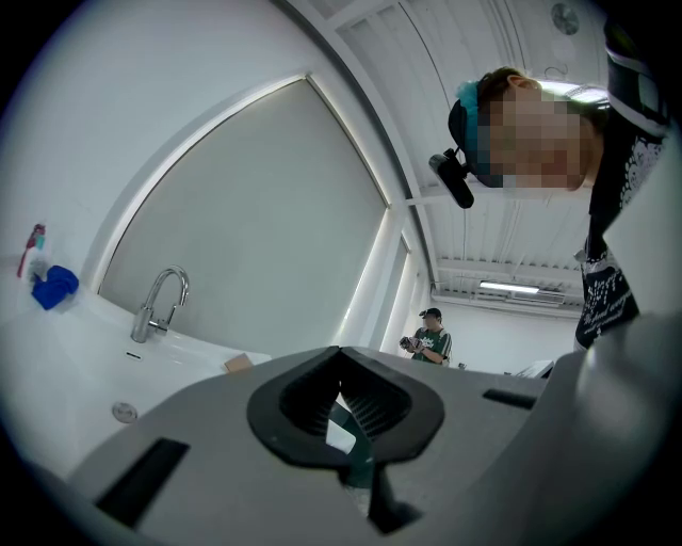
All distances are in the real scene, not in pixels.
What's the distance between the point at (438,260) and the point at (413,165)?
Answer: Straight line: 204 cm.
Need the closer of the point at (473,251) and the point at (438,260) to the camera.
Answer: Looks like the point at (473,251).
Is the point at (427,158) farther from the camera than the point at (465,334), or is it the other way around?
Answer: My answer is the point at (465,334).
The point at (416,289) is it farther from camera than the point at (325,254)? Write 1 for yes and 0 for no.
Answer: 1
